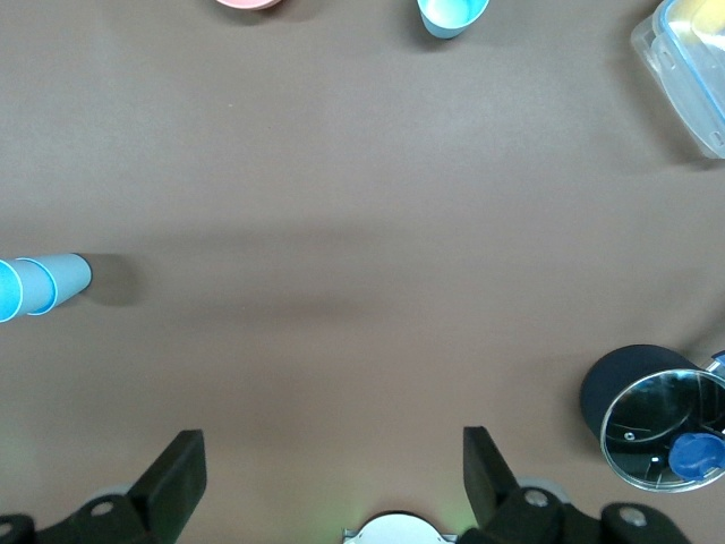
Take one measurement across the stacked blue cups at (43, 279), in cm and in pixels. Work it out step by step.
Physical span ≈ 7.3 cm
Edge pixels: (41, 256), (47, 312)
Apparent span = sqrt((47 - 41)^2 + (312 - 256)^2) = 56 px
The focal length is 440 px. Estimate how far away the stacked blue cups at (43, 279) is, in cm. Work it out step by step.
Distance = focal length * physical span / apparent span = 440 * 7.3 / 56 = 57.4 cm
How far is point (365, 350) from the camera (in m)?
0.635
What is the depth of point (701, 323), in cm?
58.9
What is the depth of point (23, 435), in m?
0.718
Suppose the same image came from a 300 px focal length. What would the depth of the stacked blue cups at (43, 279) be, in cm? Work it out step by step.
Distance = focal length * physical span / apparent span = 300 * 7.3 / 56 = 39.1 cm
